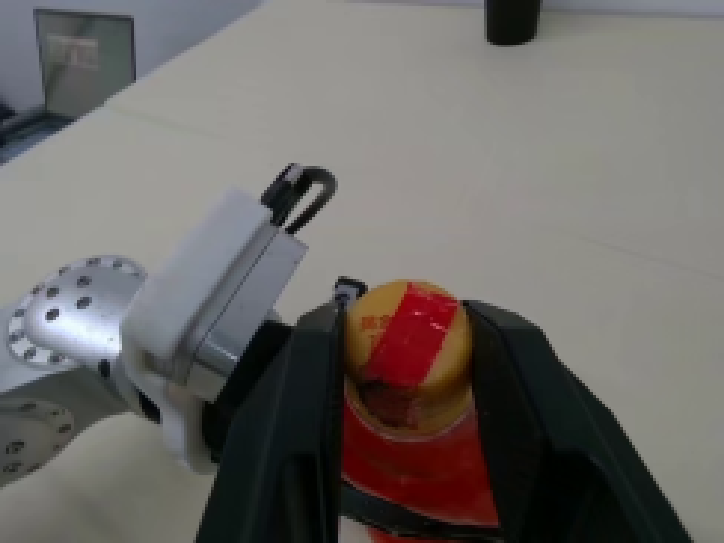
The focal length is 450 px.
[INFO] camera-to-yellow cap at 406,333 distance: 3.4 inches
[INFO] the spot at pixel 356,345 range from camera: 3.4 inches
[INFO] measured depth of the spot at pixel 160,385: 5.2 inches
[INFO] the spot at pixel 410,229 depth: 14.3 inches
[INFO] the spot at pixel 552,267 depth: 12.4 inches
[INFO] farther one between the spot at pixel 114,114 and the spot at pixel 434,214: the spot at pixel 114,114
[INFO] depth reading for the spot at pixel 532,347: 2.9 inches
